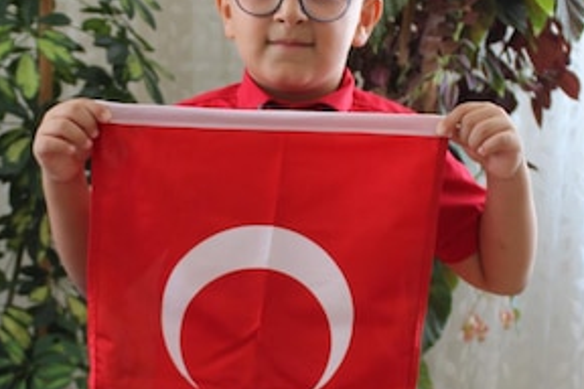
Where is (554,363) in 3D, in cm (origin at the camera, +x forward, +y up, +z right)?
(276, -35, 54)

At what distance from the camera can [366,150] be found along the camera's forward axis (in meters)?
1.37

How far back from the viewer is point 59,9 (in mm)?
2986

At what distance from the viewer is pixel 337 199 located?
54.0 inches

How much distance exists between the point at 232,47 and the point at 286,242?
1.72 meters

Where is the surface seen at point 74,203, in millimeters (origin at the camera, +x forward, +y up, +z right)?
(1443, -10, -239)

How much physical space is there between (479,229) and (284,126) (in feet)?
0.84

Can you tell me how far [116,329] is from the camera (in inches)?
55.4

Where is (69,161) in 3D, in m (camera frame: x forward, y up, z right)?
(1.38, 0.04, -0.23)

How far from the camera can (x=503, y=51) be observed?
2467mm

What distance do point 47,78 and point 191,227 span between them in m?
1.19

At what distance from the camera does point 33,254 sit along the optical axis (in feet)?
8.09

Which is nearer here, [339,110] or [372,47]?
[339,110]

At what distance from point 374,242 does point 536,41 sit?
1031 millimetres

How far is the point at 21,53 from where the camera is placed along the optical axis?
2.45m

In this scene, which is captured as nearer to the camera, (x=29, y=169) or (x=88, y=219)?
(x=88, y=219)

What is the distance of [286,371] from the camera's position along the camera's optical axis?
1.37 meters

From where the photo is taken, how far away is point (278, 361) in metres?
1.37

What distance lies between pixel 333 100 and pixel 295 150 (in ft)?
0.53

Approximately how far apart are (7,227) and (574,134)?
1.13 m

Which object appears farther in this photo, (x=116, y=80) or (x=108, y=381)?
(x=116, y=80)
